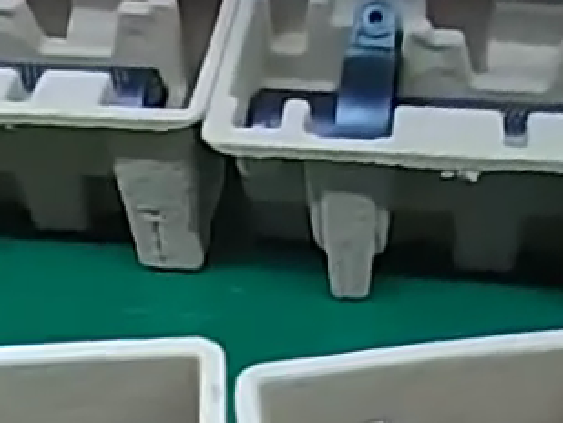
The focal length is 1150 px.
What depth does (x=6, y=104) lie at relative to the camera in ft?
1.739

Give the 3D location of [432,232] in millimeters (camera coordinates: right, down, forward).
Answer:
(76, 10, 573)

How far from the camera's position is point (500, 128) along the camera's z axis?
1.670 ft

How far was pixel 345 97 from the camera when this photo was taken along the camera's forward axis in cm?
53.8

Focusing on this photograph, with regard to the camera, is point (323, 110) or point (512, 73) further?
point (512, 73)

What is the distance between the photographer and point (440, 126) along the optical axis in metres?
0.511

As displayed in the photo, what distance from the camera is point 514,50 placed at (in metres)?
0.594

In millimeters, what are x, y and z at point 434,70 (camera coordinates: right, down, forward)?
(78, -72, 585)

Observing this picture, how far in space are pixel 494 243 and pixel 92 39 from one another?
238 millimetres

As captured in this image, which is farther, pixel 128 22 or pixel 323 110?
pixel 128 22

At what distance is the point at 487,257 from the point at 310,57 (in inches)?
5.51

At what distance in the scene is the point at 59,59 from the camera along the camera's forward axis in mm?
619

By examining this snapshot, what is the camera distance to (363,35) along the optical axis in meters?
0.586

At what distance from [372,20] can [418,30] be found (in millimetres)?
26

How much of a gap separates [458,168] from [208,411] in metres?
0.170

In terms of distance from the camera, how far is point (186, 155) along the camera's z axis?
538 mm

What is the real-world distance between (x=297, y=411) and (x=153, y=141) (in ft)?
0.557

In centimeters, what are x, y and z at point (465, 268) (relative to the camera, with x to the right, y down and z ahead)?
(9.5, 3.0, 58.9)

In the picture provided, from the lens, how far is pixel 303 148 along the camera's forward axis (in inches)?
19.70

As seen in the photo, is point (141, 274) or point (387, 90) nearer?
point (387, 90)

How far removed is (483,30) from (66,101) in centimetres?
21.8
